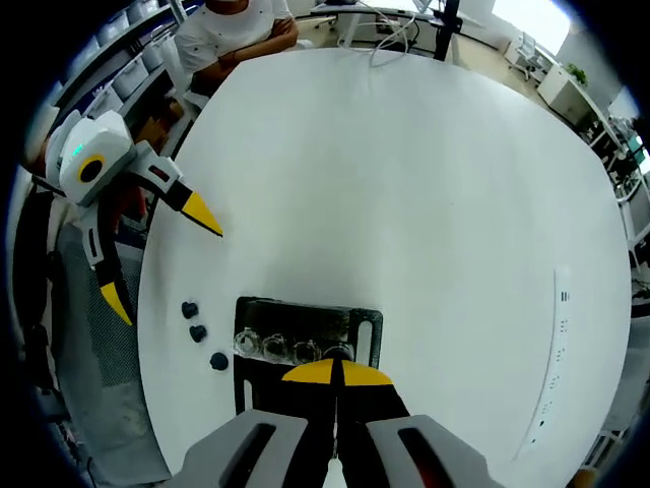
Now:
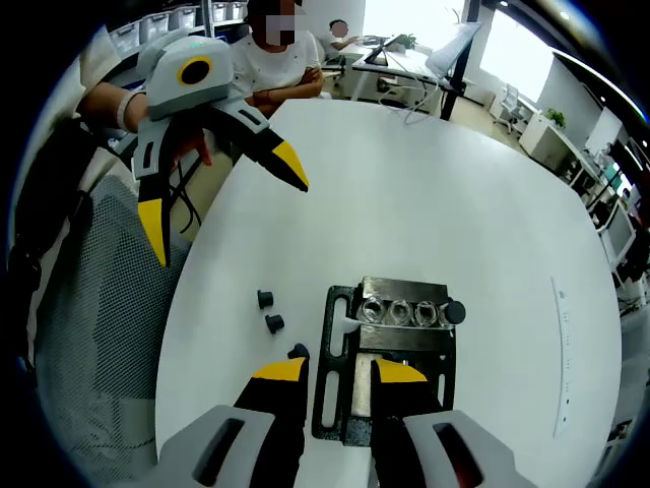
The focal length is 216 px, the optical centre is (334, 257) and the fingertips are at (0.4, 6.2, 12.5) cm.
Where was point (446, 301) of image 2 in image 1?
[338, 344]
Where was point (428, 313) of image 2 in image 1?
[309, 354]
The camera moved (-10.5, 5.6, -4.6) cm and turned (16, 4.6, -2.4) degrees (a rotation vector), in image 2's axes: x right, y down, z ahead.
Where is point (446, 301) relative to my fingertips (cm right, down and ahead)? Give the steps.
In image 1: (338, 344)
Lens distortion: too large to triangulate
Depth ~ 16.4 cm
Right of the camera ~ 9.5 cm
Down from the camera ~ 3.7 cm
Offset = (right, down, depth) - fingertips = (9.5, 3.7, 16.4) - (0.4, 6.2, 12.5) = (9.1, -2.5, 3.9) cm
Between the fingers? no
